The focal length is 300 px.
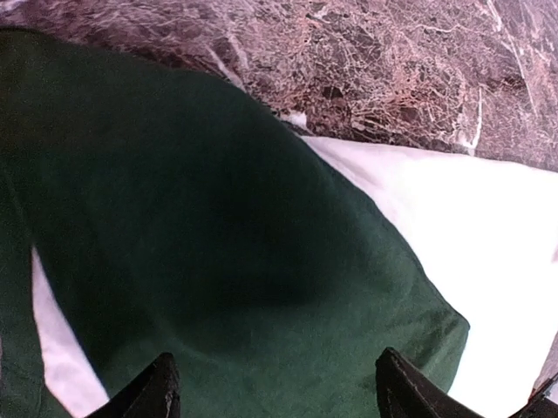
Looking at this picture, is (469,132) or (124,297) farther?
(469,132)

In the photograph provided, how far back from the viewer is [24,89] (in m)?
0.082

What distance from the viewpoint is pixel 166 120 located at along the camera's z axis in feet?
0.318

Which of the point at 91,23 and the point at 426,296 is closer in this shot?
the point at 91,23

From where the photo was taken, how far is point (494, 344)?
209 mm

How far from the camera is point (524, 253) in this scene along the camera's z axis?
199 mm

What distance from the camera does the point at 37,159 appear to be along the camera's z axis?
88mm

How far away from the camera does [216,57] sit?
10.8 centimetres

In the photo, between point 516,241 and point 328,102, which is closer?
point 328,102

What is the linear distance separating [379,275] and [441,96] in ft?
0.359

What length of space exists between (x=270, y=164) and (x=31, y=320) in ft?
0.400

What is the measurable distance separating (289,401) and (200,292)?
3.07 inches

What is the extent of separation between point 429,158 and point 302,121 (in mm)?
76

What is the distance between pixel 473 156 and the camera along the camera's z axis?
16.0 cm

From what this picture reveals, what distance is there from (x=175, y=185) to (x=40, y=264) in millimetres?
66

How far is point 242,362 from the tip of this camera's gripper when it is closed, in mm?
31

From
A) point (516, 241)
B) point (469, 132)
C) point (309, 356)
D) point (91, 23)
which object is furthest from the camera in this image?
point (516, 241)

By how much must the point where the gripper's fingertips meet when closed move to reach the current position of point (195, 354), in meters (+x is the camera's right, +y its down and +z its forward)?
(-0.034, 0.006, 0.019)

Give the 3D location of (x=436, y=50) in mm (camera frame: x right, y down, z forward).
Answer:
(97, -94, 141)

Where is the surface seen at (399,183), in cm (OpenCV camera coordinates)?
(6.4, -1.3, 13.9)

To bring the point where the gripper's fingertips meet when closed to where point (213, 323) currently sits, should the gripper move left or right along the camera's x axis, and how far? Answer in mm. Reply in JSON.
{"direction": "left", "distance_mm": 25}

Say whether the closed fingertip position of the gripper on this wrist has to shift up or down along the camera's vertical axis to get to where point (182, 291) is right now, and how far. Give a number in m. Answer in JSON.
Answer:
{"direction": "up", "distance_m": 0.023}

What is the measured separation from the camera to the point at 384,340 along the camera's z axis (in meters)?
0.139

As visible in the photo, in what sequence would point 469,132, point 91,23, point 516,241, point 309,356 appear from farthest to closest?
point 516,241 > point 469,132 > point 309,356 > point 91,23

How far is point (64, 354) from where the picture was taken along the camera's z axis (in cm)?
9.9

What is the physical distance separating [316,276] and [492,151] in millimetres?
160

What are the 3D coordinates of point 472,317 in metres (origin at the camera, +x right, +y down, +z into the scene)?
(0.154, 0.082, 0.183)
